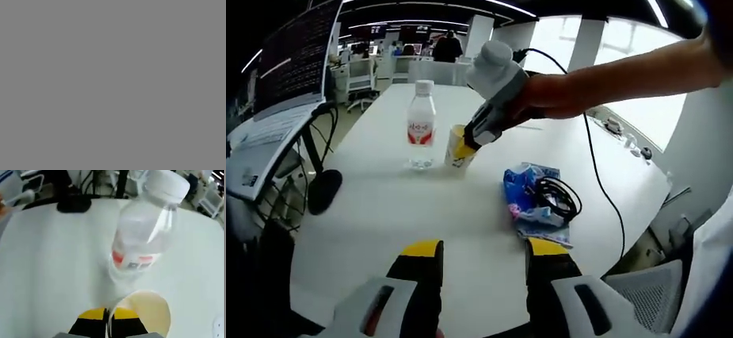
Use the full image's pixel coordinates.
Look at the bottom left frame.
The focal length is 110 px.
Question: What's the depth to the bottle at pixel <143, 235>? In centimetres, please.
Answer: 8.5

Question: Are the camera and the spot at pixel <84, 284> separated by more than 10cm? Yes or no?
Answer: Yes.

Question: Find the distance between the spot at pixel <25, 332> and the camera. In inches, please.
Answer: 4.2

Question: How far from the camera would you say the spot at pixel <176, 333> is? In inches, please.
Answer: 5.6

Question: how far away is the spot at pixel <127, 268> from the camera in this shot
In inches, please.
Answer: 4.8

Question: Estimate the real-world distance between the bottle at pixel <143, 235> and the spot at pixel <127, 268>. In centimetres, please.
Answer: 4.9

